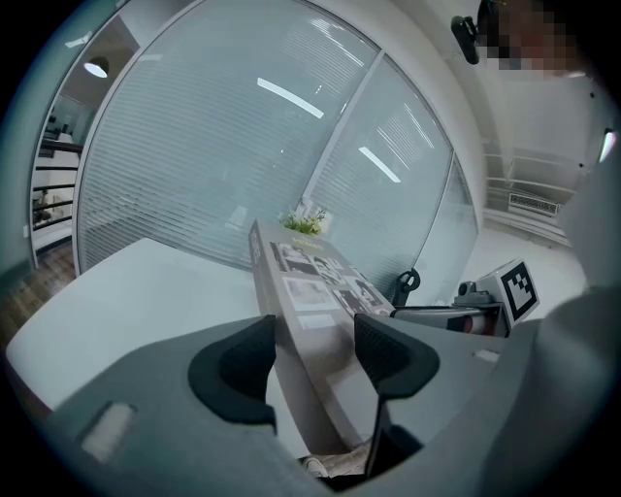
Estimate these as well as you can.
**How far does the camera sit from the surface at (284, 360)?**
Along the camera's viewing axis, the surface at (284, 360) is 8.3 cm out.

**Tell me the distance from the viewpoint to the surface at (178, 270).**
By my estimate, the surface at (178, 270) is 37.6 cm from the camera.

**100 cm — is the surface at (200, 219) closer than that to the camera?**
yes

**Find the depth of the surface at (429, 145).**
In this image, the depth of the surface at (429, 145) is roughly 80.3 cm.

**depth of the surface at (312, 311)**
From the lens, the surface at (312, 311) is about 10.1 cm away.

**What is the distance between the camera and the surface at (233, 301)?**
Measured from the camera, the surface at (233, 301) is 40.5 cm away.

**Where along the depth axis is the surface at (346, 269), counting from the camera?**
Measured from the camera, the surface at (346, 269) is 15.9 cm away.

